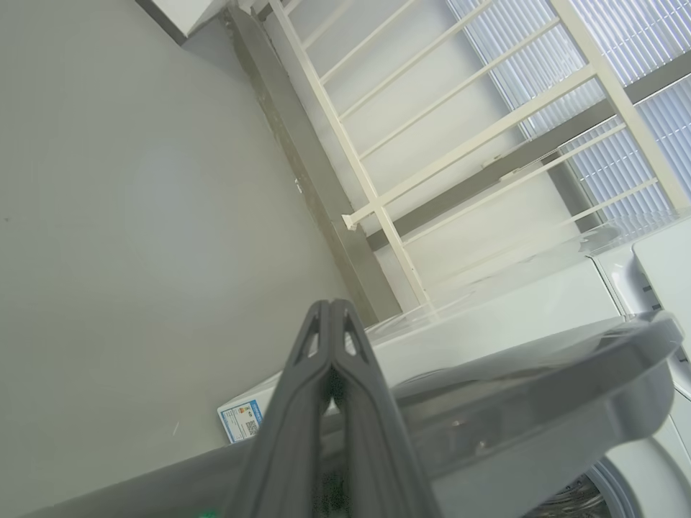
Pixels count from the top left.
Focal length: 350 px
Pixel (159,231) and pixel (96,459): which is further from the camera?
pixel (159,231)
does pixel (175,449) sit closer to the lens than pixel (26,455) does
no
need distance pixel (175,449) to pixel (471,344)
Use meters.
0.547
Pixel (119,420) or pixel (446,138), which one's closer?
pixel (119,420)
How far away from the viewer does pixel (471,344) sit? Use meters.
0.434
